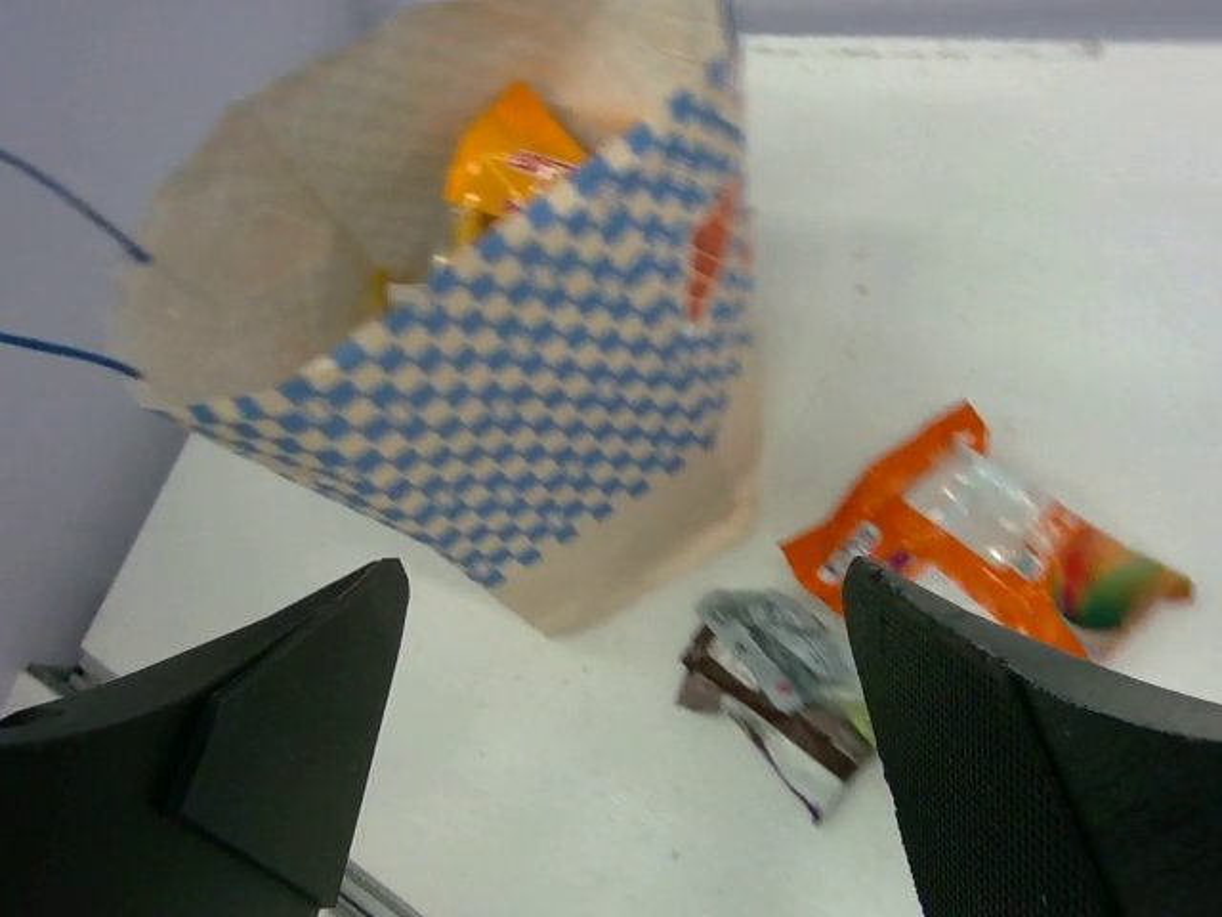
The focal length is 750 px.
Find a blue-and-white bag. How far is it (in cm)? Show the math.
Position in the image: (545, 415)
Opposite edges: (113, 339), (752, 302)
Size in pixels = sqrt((752 - 113)^2 + (339 - 302)^2) = 640 px
Actual size: about 31.1 cm
Distance from the camera = focal length * actual size / size in pixels = 750 * 31.1 / 640 = 36.4 cm
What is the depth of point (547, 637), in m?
0.512
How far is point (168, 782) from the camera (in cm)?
7.4
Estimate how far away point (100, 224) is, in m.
0.639
